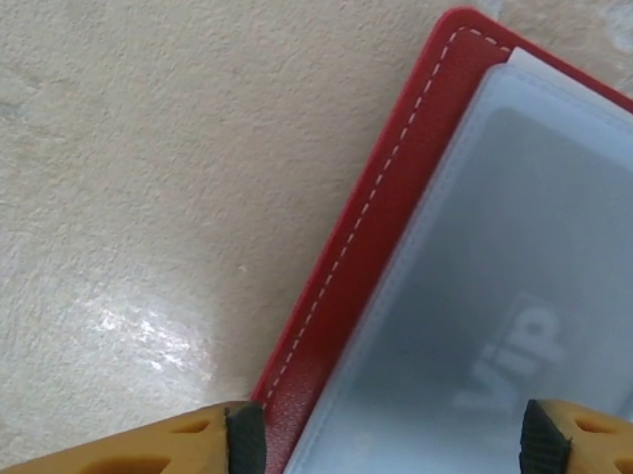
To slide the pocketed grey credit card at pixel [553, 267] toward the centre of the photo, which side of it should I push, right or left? right
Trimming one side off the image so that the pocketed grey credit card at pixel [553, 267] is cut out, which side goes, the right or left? right
